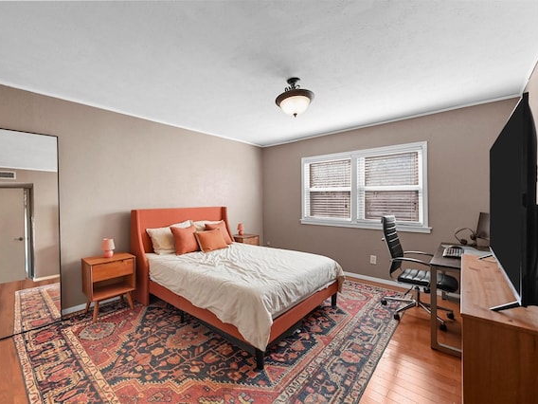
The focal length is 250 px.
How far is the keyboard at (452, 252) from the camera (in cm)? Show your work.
Edges: (443, 251), (462, 252)
Actual size ≈ 21.0 cm
Apparent size = √((462 − 443)² + (252 − 251)²) = 19 px
Depth = focal length × actual size ÷ apparent size = 250 × 21.0 ÷ 19 = 276.3 cm
